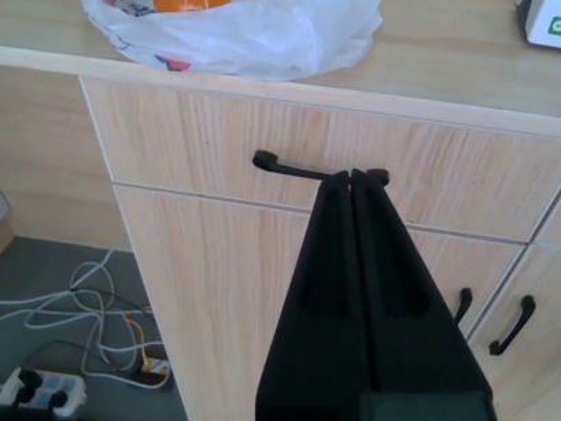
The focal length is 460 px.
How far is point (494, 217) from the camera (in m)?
0.464
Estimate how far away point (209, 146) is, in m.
0.444
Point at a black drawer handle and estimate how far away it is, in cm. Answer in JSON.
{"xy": [499, 346], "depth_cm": 60.7}
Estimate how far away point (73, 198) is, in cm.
125.2
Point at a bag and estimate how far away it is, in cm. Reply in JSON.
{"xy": [292, 30], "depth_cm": 31.5}
